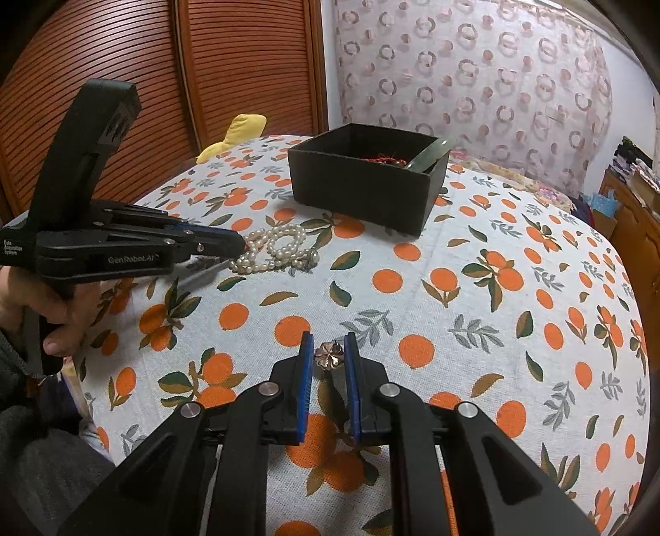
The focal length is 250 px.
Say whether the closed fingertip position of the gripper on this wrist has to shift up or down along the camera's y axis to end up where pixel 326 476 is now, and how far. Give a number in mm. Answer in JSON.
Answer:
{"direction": "down", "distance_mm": 53}

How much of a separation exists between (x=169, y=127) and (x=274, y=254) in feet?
2.729

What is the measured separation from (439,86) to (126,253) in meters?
2.168

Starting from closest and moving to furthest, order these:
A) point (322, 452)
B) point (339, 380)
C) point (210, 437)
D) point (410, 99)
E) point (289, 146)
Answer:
1. point (210, 437)
2. point (322, 452)
3. point (339, 380)
4. point (289, 146)
5. point (410, 99)

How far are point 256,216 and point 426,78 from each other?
2057 millimetres

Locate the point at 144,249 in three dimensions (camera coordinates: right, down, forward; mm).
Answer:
(-92, -14, 102)

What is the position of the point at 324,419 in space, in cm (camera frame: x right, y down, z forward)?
(-0.2, 6.8, 10.9)

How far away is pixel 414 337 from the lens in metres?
0.137

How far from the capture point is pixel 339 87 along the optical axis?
1.807 m

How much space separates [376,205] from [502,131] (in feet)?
6.596

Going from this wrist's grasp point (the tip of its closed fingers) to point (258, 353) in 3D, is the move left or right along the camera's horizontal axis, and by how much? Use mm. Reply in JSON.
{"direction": "left", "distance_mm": 41}

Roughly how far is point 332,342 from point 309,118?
1.369 meters

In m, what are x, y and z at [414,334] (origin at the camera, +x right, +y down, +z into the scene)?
(0.050, 0.033, 0.139)

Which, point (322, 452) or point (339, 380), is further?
point (339, 380)

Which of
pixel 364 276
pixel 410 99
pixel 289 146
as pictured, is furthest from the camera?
pixel 410 99

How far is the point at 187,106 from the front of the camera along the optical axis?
63.8cm

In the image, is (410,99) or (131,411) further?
(410,99)

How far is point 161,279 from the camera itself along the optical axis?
183mm

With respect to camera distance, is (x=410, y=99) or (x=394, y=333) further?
(x=410, y=99)

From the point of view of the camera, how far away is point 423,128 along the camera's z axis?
5.588 feet

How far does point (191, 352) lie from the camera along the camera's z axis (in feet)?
0.447

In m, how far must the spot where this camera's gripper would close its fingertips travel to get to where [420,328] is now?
0.055

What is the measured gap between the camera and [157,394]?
11.5cm

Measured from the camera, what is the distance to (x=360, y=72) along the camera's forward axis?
161.6cm

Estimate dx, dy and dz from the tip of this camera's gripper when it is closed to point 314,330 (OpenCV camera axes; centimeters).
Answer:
(-0.9, -0.6, 1.7)

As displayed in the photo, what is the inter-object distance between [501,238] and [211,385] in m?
0.257

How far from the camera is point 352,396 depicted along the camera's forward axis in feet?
0.262
